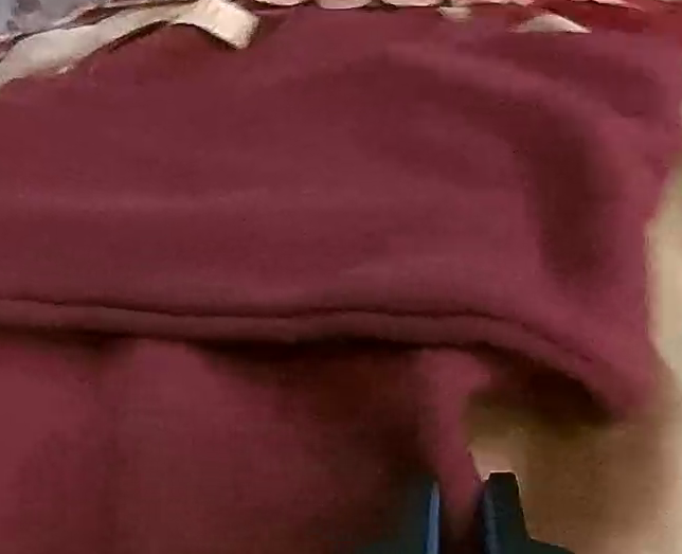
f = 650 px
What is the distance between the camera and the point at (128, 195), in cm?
21.2 centimeters
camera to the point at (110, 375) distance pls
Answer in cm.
16.7 centimeters
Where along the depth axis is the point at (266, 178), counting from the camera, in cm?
19.9 centimeters
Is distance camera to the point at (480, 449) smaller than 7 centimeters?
no
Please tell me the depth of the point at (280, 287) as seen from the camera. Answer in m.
0.157 meters
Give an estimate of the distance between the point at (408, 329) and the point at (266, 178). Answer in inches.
3.3 inches
